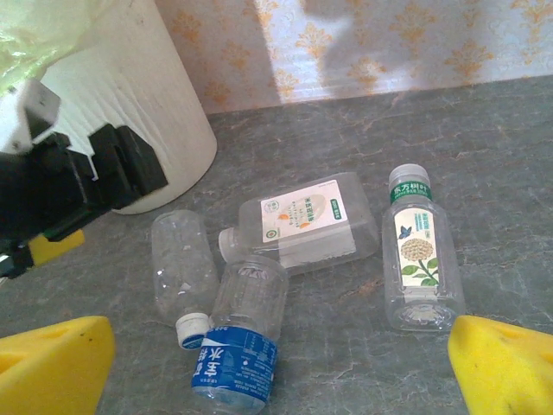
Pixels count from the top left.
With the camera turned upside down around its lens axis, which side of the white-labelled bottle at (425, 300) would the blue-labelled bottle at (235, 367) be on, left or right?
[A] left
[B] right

[B]

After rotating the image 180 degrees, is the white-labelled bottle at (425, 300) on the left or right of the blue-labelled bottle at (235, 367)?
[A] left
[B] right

[A]

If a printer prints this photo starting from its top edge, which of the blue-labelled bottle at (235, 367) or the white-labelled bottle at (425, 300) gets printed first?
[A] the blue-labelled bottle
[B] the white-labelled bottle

[B]

